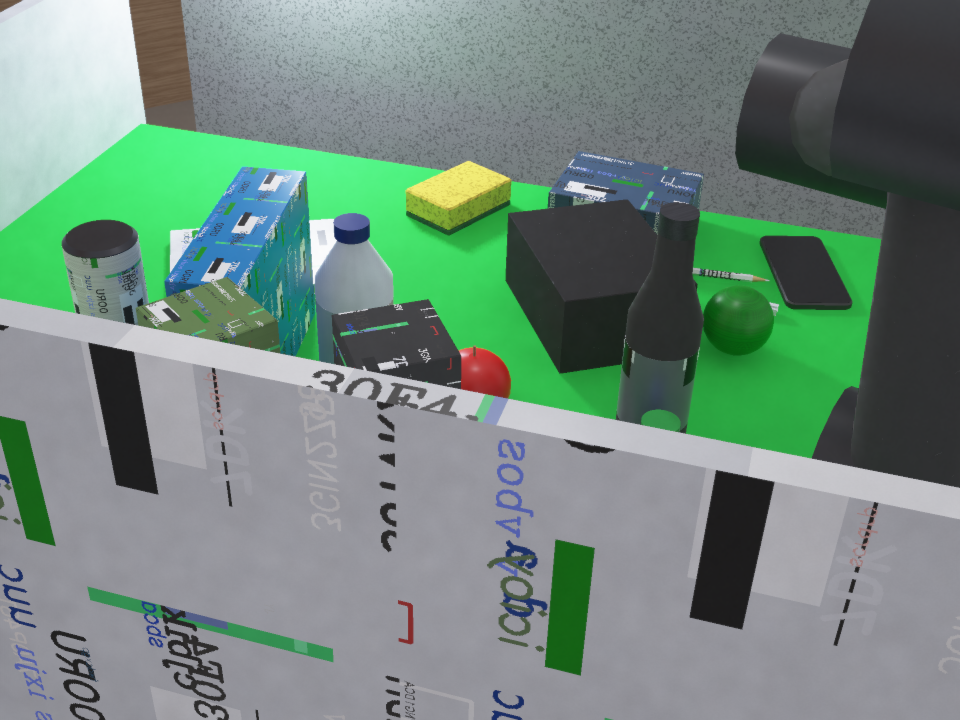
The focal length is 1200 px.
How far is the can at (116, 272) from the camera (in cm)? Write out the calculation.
Actual size ≈ 6.4 cm
Endpoints: (69, 280), (143, 268)
Size in the image = √((143 - 69)² + (280 - 268)²) = 75 px
Distance = focal length × actual size / size in the image = 1200 × 6.4 / 75 = 102.4 cm
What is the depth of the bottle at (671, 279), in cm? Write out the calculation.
Actual size ≈ 17.0 cm
Endpoints: (651, 409), (683, 203)
Size in the image = √((683 - 651)² + (409 - 203)²) = 208 px
Distance = focal length × actual size / size in the image = 1200 × 17.0 / 208 = 98.1 cm
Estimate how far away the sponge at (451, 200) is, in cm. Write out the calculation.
Actual size ≈ 11.8 cm
Endpoints: (413, 218), (505, 176)
Size in the image = √((505 - 413)² + (218 - 176)²) = 101 px
Distance = focal length × actual size / size in the image = 1200 × 11.8 / 101 = 140.2 cm
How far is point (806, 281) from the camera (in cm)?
125.0
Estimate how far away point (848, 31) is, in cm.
139.9
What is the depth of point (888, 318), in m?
0.620
